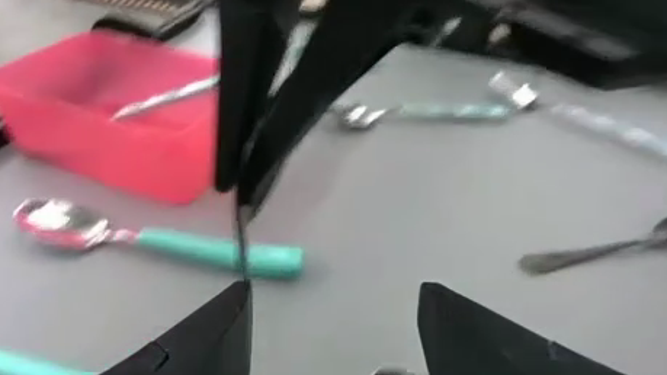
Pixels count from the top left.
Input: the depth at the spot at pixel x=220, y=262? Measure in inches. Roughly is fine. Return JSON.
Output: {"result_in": 12}
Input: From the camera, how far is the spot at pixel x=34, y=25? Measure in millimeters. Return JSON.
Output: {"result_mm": 2960}
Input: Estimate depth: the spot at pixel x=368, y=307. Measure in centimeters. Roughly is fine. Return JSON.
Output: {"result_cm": 29}
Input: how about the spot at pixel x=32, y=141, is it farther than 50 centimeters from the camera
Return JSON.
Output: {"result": false}
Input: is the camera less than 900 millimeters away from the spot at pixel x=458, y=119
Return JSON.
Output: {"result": true}
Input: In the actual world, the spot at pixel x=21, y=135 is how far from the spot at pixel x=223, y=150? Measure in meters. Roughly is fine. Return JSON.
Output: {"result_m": 0.31}
